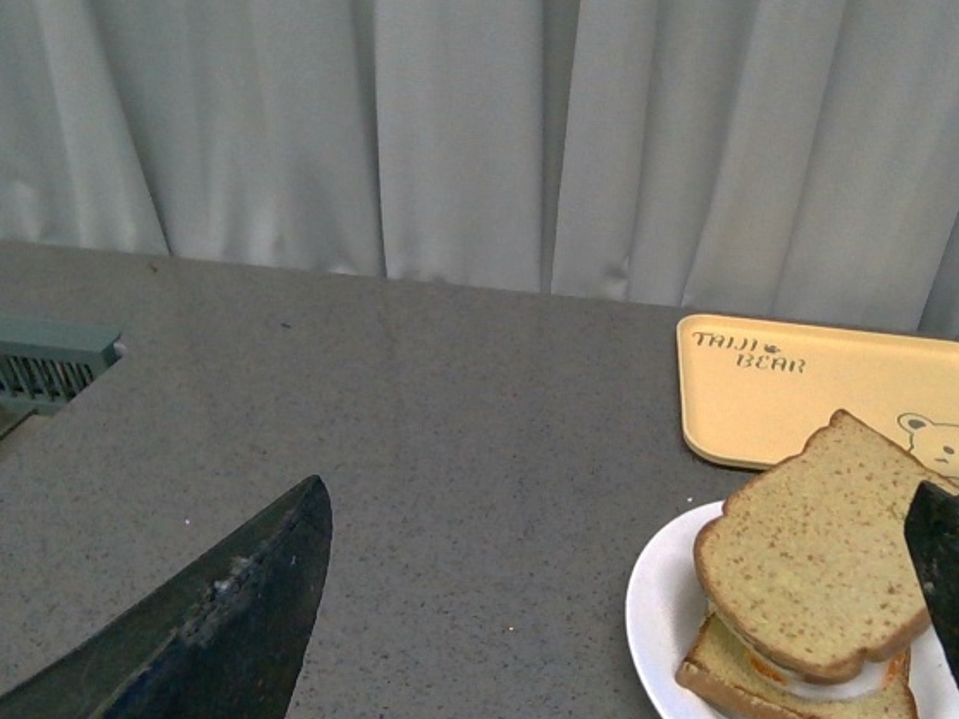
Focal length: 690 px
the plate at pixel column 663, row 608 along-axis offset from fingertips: 18.7 centimeters
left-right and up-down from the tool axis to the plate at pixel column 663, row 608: right by 5.3 centimeters, down by 23.6 centimeters
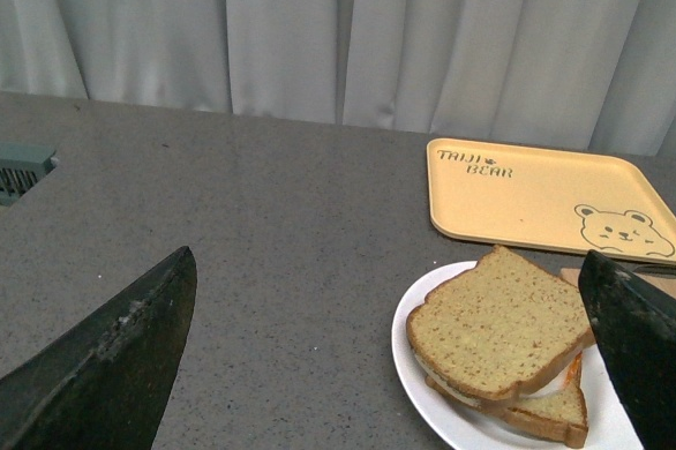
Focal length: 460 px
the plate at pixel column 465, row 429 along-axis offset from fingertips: 11.2 centimeters
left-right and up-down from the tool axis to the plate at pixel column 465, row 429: right by 7.8 centimeters, down by 24.7 centimeters
